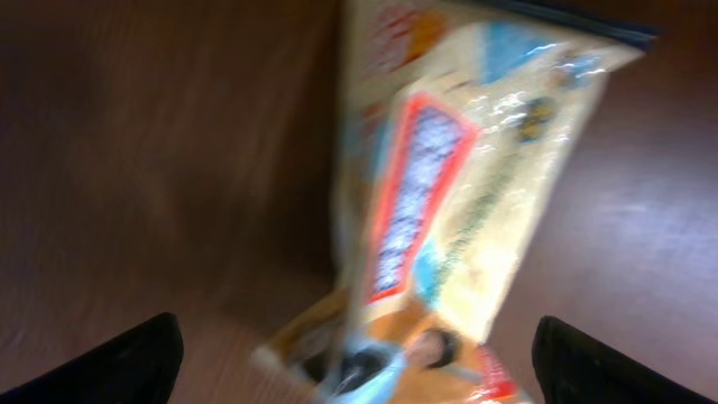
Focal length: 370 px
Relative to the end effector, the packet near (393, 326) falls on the right.
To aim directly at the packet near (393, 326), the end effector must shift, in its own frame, down.
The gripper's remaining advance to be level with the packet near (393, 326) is 51 millimetres.
